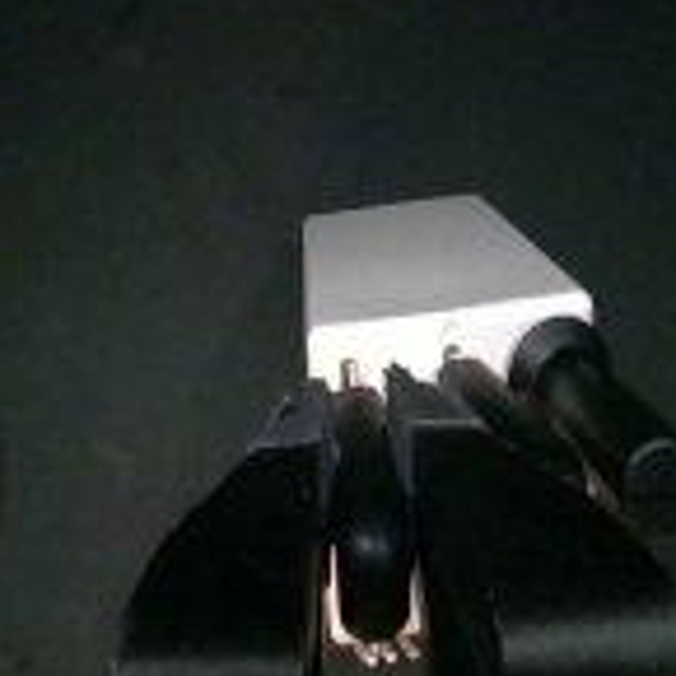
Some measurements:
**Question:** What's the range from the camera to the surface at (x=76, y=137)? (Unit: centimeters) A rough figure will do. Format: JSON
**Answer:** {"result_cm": 34}

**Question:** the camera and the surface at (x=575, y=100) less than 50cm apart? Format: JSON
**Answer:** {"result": true}

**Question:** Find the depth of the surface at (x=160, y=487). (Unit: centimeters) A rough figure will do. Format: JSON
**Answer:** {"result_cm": 30}

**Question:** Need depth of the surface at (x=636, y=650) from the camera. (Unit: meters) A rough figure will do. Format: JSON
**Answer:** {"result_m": 0.07}

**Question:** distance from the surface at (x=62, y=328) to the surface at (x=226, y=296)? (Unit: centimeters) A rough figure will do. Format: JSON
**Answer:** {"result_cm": 7}

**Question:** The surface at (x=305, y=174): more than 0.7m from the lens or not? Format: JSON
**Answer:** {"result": false}

